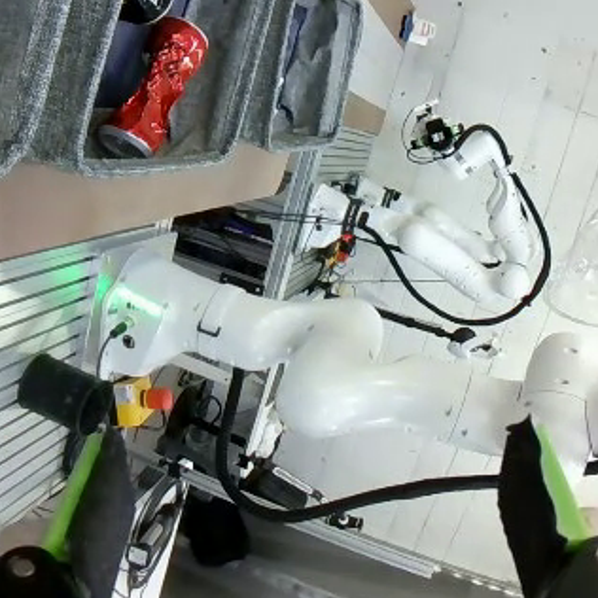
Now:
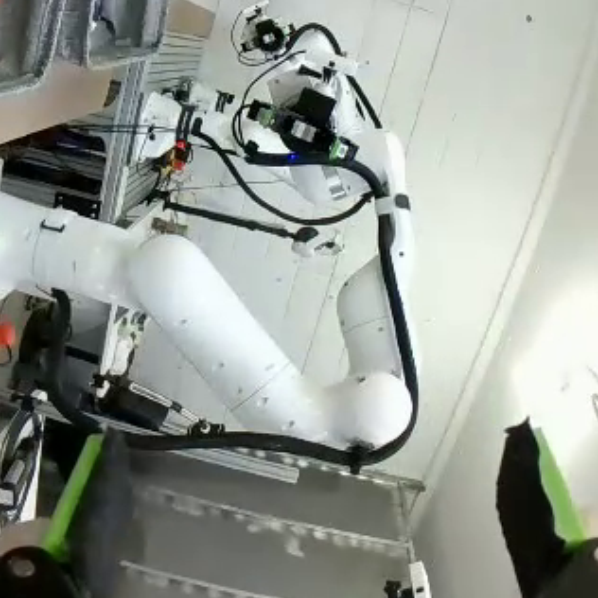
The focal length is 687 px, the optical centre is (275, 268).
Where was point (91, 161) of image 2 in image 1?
[257, 247]
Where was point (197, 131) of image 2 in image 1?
[363, 224]
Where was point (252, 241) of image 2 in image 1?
[409, 338]
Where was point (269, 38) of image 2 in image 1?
[438, 137]
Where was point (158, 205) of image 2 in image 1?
[319, 295]
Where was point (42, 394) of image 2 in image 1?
[189, 463]
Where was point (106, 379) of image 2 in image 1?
[251, 460]
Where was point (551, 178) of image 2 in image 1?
out of view
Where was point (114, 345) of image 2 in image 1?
[263, 427]
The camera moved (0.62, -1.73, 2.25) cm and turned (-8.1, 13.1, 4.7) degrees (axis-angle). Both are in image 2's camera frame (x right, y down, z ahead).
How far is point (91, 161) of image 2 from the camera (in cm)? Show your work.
Same point in image 1: (257, 247)
Lens distortion: too large to triangulate
Depth by eye: about 233.8 cm
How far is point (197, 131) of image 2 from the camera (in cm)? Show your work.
Same point in image 1: (363, 224)
Lens distortion: small
Without the rotation = (363, 224) rotated by (8.1, -13.1, -4.7) degrees = (197, 124)
Parallax in y = 124 - 131 = -7 px, too small to triangulate
Depth by eye: about 208.2 cm
